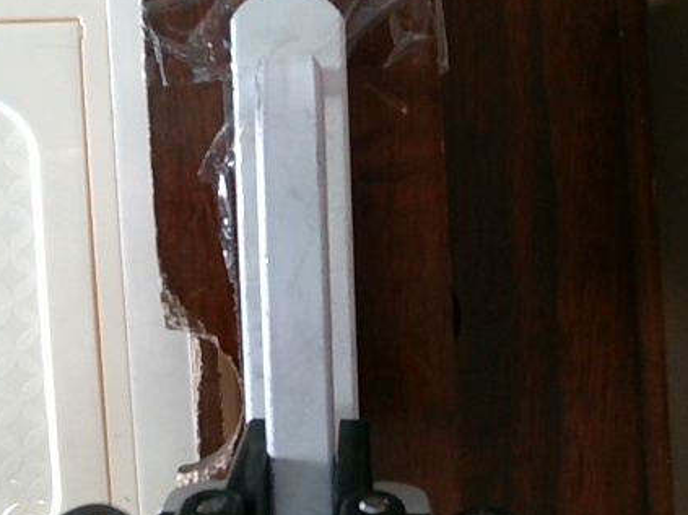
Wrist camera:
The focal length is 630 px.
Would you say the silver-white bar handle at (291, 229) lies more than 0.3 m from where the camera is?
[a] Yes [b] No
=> [b] No
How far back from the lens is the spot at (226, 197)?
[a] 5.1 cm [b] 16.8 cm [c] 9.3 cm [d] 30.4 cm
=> [b] 16.8 cm
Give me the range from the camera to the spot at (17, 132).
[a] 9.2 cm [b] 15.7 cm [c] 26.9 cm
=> [c] 26.9 cm
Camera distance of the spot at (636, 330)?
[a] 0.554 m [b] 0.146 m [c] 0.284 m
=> [c] 0.284 m
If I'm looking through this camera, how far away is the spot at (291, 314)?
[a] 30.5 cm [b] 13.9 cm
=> [b] 13.9 cm
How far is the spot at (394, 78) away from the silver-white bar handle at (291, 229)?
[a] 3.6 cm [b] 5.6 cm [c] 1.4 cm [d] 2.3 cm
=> [b] 5.6 cm
